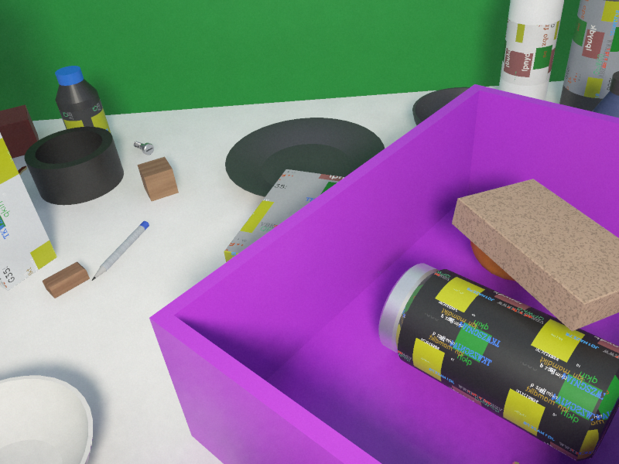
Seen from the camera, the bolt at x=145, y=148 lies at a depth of 28.4 inches.
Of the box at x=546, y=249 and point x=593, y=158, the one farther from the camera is point x=593, y=158.
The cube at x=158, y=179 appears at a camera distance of 25.0 inches.
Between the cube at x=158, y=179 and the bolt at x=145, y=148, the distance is 4.2 inches.
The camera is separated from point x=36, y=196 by 26.5 inches.
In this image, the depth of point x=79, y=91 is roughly 27.6 inches.
